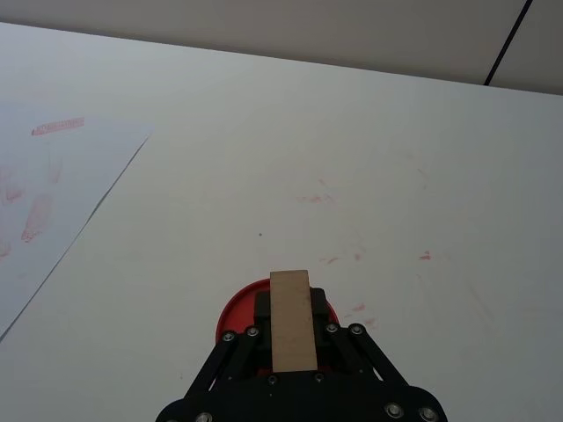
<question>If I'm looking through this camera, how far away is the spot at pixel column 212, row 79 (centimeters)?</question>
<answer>Approximately 34.0 cm</answer>
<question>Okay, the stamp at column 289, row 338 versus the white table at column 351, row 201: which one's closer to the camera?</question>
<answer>The stamp</answer>
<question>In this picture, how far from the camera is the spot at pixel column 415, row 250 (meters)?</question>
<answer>Approximately 0.228 m</answer>
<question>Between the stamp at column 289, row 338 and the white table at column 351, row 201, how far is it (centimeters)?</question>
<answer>Approximately 13.8 cm</answer>
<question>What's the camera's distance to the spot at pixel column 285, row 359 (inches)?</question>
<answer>Approximately 5.1 in</answer>
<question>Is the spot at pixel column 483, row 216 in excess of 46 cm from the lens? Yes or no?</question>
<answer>No</answer>
